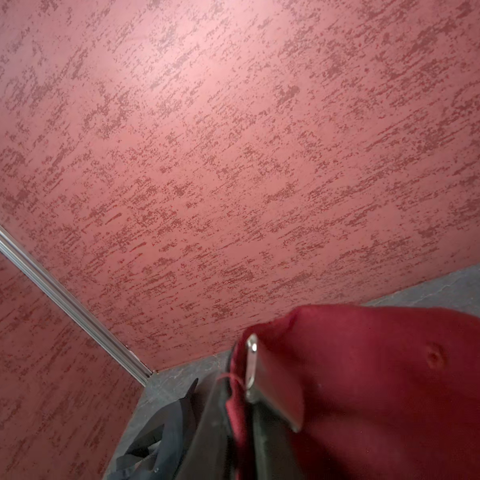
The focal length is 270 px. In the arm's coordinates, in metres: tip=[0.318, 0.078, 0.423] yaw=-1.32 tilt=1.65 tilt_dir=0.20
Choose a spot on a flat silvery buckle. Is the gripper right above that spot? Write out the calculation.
Flat silvery buckle: pixel (264, 382)
Going straight down, the gripper lands at: (243, 388)
Offset right in the picture ≈ 0.014 m
Offset up in the picture ≈ -0.011 m, ignoring height (the point only appears above the landing spot because of the viewpoint)
Picture right, in the arm's axes = (cos(yaw), sin(yaw)) = (cos(-1.32), sin(-1.32)) = (0.248, -0.969)
Picture up, in the arm's axes = (-sin(yaw), cos(yaw)) = (0.969, 0.248)
Move = offset right × picture right + offset up × picture up = 0.014 × (0.248, -0.969) + (-0.011) × (0.969, 0.248) = (-0.007, -0.016) m
Goal = tip + move = (0.318, 0.078) + (-0.007, -0.016) = (0.311, 0.062) m
Length of the move = √((-0.007)² + (-0.016)²) = 0.017 m
Lined up (within 0.02 m)? 0.017 < 0.02, so yes
